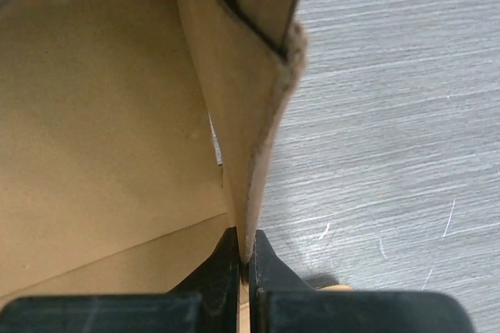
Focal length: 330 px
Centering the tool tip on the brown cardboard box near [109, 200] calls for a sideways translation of 8.1 centimetres to the left.
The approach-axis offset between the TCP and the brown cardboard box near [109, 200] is 4.1 centimetres.
